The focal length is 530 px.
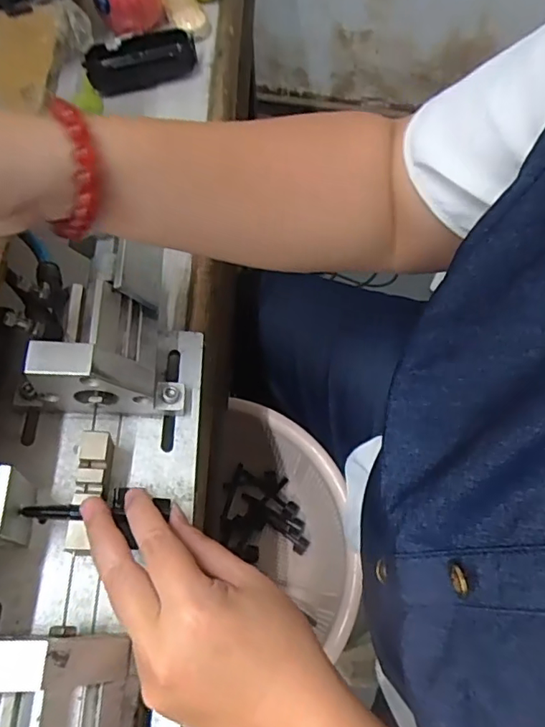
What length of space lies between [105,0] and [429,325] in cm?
52.4

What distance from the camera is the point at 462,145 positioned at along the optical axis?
0.259 metres

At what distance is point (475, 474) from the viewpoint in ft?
0.696

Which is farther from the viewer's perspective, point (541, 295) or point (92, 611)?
point (92, 611)

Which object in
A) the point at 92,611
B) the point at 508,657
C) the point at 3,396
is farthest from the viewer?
the point at 3,396

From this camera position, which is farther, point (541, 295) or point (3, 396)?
point (3, 396)

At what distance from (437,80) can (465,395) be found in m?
1.252

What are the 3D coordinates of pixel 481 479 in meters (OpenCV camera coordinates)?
(0.083, 0.046, 0.210)

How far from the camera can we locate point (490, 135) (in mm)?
247

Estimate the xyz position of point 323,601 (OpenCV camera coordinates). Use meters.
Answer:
(0.054, 0.253, 0.560)

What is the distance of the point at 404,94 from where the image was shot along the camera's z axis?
1283 millimetres

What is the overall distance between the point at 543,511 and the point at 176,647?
0.167 m

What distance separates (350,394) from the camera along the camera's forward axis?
0.528 metres

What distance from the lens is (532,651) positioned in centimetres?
19.3

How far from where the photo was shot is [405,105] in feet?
4.255

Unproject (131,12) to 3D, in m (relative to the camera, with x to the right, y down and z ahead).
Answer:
(-0.146, -0.364, 0.548)

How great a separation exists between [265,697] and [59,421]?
0.212 m

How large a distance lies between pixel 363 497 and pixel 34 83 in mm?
426

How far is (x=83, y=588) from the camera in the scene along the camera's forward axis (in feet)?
1.039

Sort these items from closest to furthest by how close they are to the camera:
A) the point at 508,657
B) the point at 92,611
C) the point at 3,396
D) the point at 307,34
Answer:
1. the point at 508,657
2. the point at 92,611
3. the point at 3,396
4. the point at 307,34

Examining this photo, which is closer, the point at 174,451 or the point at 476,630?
the point at 476,630

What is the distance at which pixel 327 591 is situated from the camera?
0.559m

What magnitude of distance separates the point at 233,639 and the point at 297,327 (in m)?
0.351
